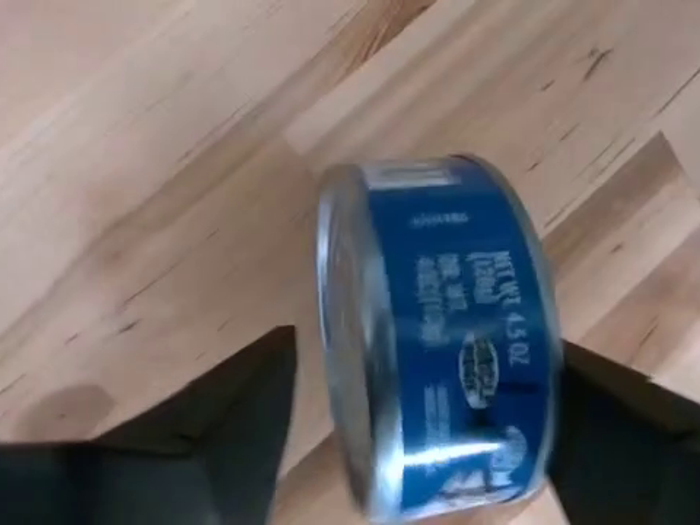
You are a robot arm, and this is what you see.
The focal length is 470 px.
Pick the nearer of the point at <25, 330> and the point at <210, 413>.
Closer: the point at <210, 413>
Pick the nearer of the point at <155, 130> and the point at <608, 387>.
Closer: the point at <608, 387>
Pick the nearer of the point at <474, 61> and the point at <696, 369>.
Closer: the point at <474, 61>
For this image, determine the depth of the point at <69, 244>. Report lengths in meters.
Depth: 0.139 metres.
